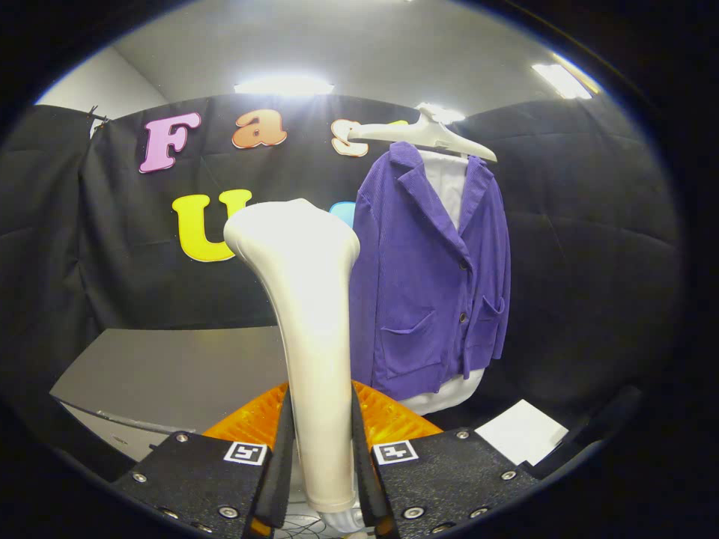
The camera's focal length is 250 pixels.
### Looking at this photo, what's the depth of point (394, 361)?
about 0.471 meters

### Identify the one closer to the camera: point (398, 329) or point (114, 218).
point (398, 329)

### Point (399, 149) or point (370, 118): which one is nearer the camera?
point (399, 149)

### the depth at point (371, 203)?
about 0.440 meters

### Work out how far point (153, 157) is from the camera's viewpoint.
about 0.606 meters

